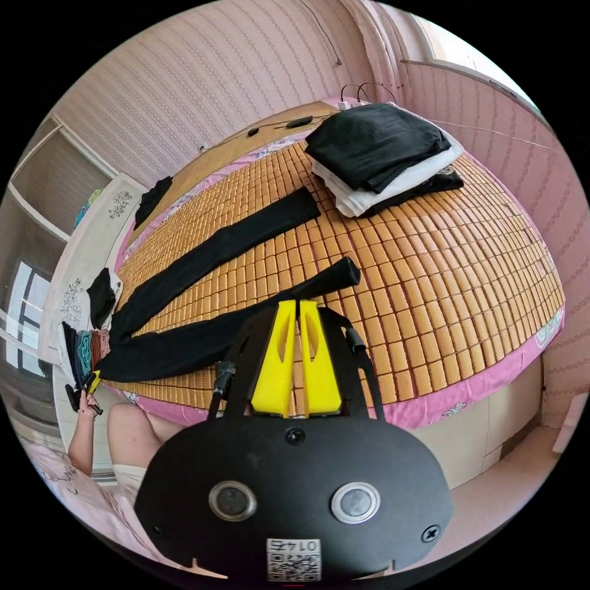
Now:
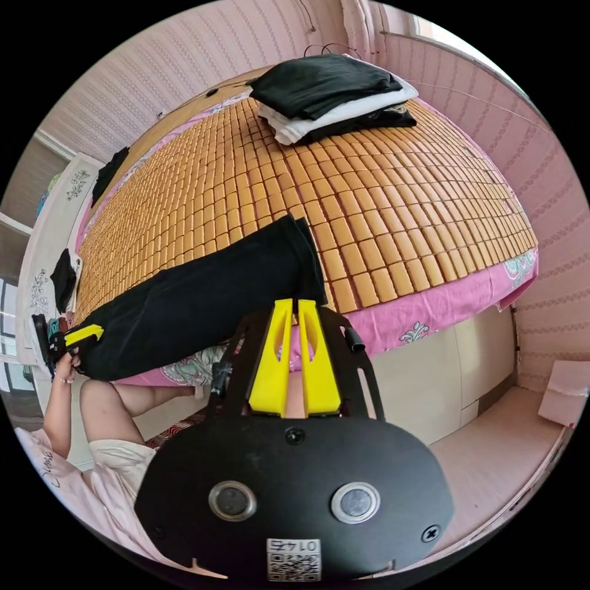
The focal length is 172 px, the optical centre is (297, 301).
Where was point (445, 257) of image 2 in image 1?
[488, 344]
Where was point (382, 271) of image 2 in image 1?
[438, 363]
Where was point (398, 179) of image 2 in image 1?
[454, 262]
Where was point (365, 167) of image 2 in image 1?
[425, 248]
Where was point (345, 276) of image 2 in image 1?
[407, 368]
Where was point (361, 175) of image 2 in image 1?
[422, 259]
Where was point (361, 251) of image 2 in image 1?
[422, 343]
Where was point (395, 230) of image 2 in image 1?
[451, 322]
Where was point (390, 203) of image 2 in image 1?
[448, 291]
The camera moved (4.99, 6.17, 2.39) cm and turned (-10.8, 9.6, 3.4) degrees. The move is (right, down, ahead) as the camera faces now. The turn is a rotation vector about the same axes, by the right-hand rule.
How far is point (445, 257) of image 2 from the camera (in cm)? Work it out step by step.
Same point in image 1: (488, 344)
Lens distortion: too large to triangulate
Depth by eye ≈ 15.0 cm
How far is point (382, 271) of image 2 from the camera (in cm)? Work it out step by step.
Same point in image 1: (438, 363)
Lens distortion: too large to triangulate
Depth by eye ≈ 16.3 cm
